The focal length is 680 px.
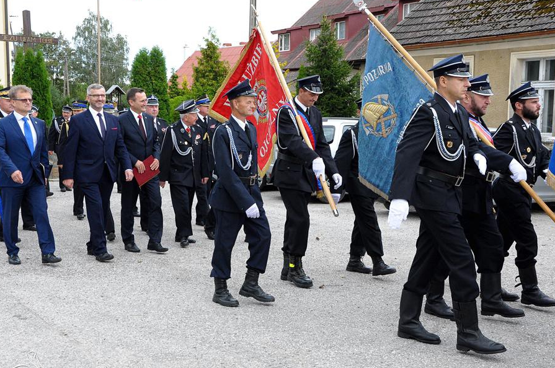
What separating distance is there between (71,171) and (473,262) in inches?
201

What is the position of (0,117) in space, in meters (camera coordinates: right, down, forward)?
(-4.37, -1.05, 10.64)

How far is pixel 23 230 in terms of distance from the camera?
10169mm

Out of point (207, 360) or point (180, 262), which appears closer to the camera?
point (207, 360)

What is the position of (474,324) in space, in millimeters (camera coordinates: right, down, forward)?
(1406, 1006, 4845)

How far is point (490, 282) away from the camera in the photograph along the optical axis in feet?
18.9

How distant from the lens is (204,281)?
699cm

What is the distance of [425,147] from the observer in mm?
4861

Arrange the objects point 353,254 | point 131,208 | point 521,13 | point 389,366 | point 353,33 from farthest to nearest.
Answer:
point 353,33 > point 521,13 > point 131,208 > point 353,254 > point 389,366

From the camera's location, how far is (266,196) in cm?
1518

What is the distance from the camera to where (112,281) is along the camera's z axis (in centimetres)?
696

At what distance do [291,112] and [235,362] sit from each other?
278 centimetres

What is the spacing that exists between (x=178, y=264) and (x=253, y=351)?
10.4ft

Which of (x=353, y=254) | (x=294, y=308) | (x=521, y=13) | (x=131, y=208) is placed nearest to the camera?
(x=294, y=308)

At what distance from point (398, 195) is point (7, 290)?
400cm

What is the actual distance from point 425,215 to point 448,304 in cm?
159

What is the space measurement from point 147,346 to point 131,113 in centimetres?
489

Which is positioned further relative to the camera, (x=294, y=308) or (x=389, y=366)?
(x=294, y=308)

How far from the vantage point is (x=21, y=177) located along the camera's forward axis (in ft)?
24.7

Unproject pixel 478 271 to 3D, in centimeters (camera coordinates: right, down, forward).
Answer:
(175, 76, 591)

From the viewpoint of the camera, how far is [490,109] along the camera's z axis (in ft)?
60.1

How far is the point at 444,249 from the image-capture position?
488 cm

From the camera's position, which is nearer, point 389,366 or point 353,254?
point 389,366
